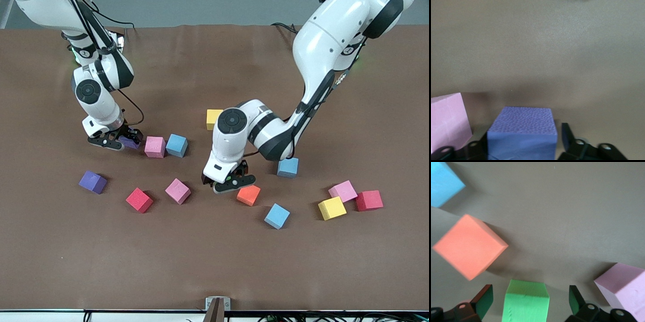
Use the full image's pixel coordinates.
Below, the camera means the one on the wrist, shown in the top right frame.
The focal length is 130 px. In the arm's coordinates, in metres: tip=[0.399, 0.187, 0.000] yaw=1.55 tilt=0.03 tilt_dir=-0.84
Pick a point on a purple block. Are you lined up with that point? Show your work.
Purple block: at (522, 131)
Where the gripper would land: (530, 127)
Error right in the image ≈ -0.002 m
Error up in the image ≈ 0.023 m, after correcting for the viewing angle (in raw pixels, the point is below the landing spot)
Image right, in the arm's axes = (cos(yaw), sin(yaw)) = (cos(1.55), sin(1.55)) = (0.021, 1.000)
Image up, in the arm's axes = (-sin(yaw), cos(yaw)) = (-1.000, 0.021)
Move = error right × image right + error up × image up = -0.002 × (0.021, 1.000) + 0.023 × (-1.000, 0.021) = (-0.023, -0.002) m
New position = tip + move = (0.399, 0.187) + (-0.023, -0.002) = (0.376, 0.185) m
Distance to move = √((-0.023)² + (-0.002)²) = 0.023 m
Lined up (within 0.02 m)? 0.023 ≥ 0.02, so no
